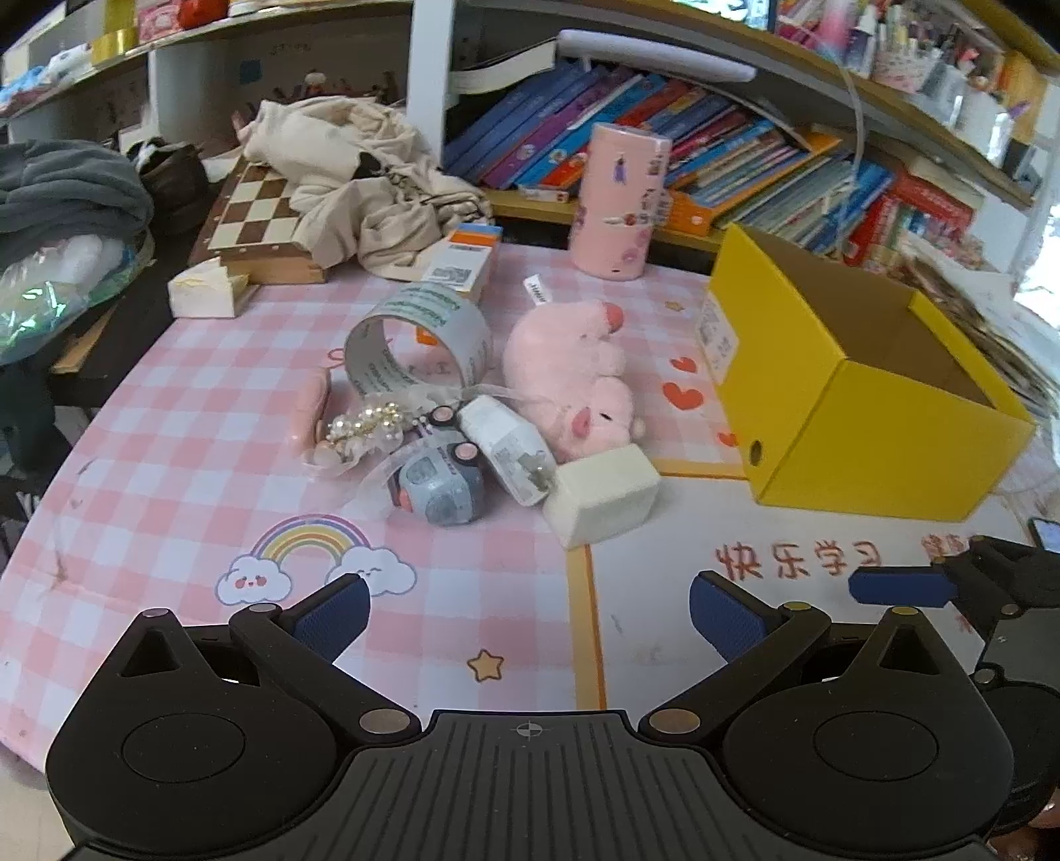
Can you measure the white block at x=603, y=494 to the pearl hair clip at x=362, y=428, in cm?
~12.9 cm

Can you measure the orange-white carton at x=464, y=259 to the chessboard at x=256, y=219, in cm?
~23.5 cm

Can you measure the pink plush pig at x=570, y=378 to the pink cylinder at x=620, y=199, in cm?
~28.1 cm

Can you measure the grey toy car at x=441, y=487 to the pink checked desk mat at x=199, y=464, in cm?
~17.2 cm

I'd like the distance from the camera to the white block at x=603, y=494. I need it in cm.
~24.2 cm

